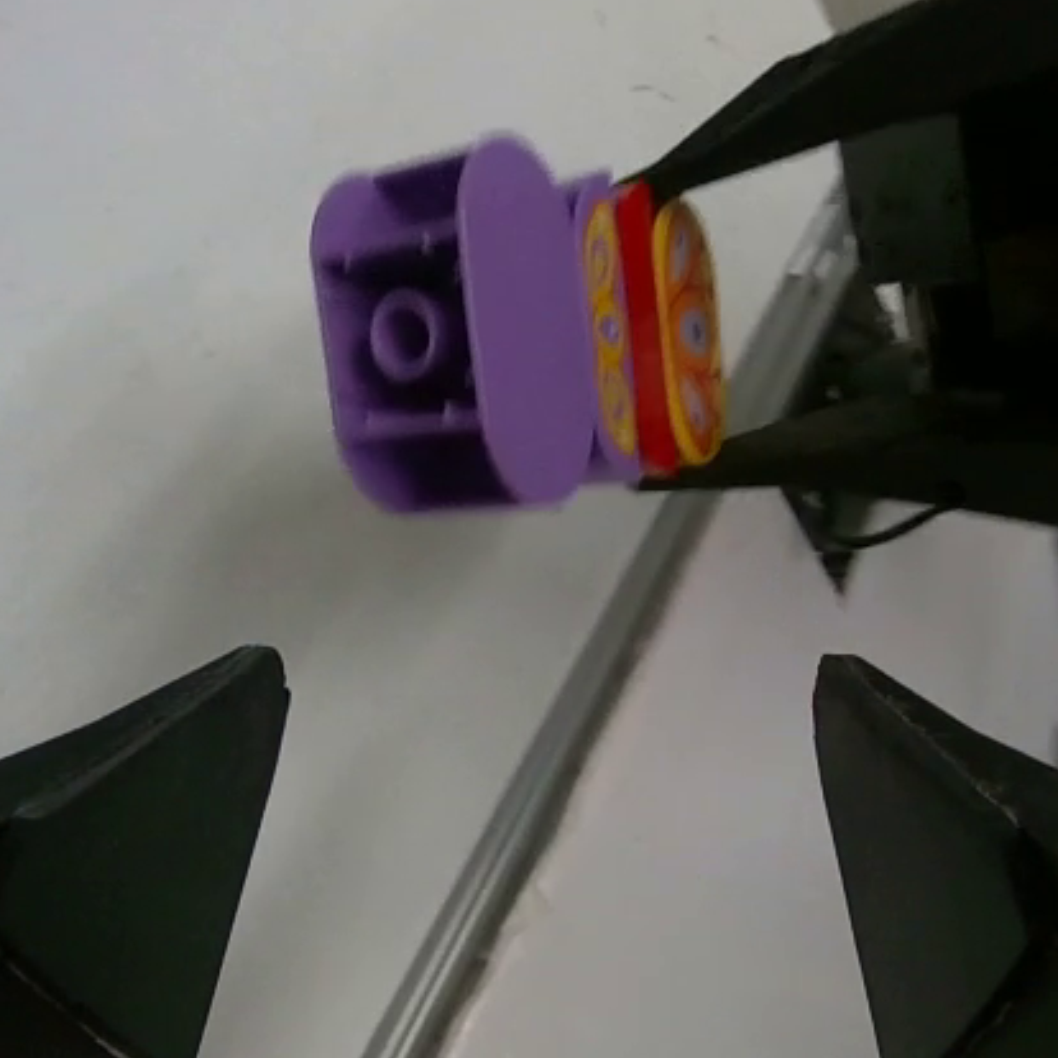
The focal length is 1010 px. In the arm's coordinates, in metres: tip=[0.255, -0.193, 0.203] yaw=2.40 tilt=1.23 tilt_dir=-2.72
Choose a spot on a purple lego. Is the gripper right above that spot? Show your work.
Purple lego: pixel (448, 259)
Spot straight below the gripper: (52, 697)
Error right in the picture: about -0.009 m (as if seen from straight overhead; perspective puts the point's pixel right of the landing spot)
Error up in the picture: about 0.068 m
Picture right, in the arm's axes = (cos(yaw), sin(yaw)) = (cos(2.40), sin(2.40)) = (-0.737, 0.675)
Picture up, in the arm's axes = (-sin(yaw), cos(yaw)) = (-0.675, -0.737)
Move = error right * picture right + error up * picture up = -0.009 * (-0.737, 0.675) + 0.068 * (-0.675, -0.737) = (-0.039, -0.056) m
Goal = tip + move = (0.255, -0.193) + (-0.039, -0.056) = (0.216, -0.249) m
Distance to move = sqrt((-0.039)^2 + (-0.056)^2) = 0.068 m
Lined up (within 0.02 m)? 0.068 >= 0.02, so no
